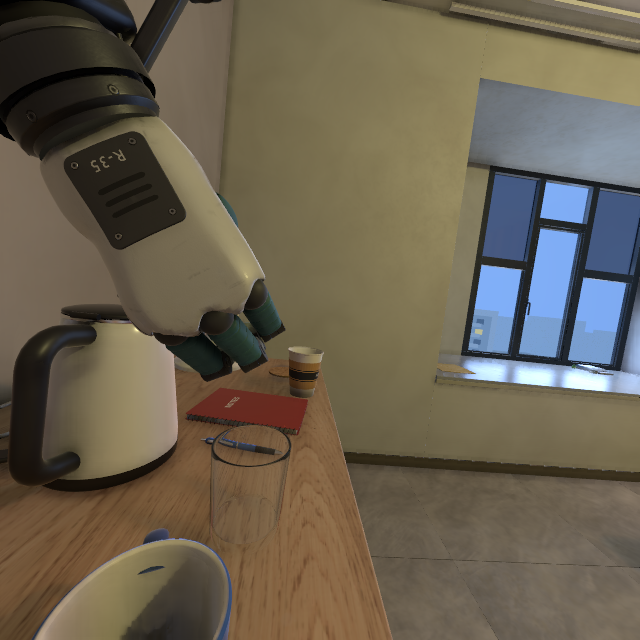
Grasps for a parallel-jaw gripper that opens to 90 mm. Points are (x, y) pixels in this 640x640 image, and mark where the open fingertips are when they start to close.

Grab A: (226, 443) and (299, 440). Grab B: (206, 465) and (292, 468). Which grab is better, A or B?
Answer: B

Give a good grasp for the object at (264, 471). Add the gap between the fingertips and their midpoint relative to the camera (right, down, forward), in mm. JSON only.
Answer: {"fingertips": [[203, 471], [292, 470]], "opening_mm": 90, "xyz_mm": [-73, 156, 287]}

